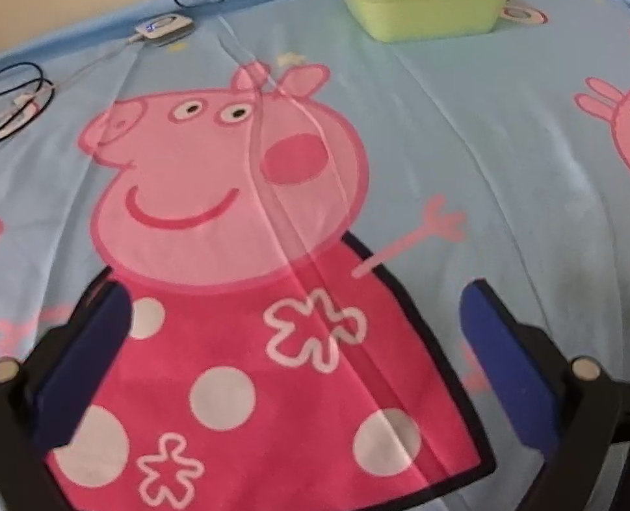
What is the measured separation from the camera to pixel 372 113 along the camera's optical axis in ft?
0.867

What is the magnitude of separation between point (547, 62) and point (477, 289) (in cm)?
30.4

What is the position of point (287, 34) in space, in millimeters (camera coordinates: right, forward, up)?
(-27, 363, 224)

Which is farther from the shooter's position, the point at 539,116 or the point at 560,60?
the point at 560,60

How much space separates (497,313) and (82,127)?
0.351 meters

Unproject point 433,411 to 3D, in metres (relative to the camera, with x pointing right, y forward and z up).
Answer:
(0.048, 0.149, -0.065)

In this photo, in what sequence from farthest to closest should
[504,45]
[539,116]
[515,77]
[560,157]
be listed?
[504,45] > [515,77] > [539,116] > [560,157]

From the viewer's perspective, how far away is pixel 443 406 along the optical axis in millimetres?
150

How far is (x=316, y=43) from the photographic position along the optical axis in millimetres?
344

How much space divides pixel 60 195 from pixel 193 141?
109 mm

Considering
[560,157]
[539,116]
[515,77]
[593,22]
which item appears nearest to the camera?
[560,157]

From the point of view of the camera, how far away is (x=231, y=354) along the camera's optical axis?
17.4 centimetres

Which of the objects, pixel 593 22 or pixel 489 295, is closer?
pixel 489 295

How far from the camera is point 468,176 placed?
21.8 centimetres

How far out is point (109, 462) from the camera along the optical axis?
14.5cm

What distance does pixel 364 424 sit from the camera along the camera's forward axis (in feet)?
0.494

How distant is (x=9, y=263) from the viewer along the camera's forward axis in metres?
0.211

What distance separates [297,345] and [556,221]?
0.151 metres

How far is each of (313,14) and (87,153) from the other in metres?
0.291

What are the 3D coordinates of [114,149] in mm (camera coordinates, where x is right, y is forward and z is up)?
(-155, 275, 77)

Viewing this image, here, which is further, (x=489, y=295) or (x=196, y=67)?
(x=196, y=67)

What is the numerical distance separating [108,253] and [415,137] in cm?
20.3

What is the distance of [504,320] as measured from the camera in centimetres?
9.2
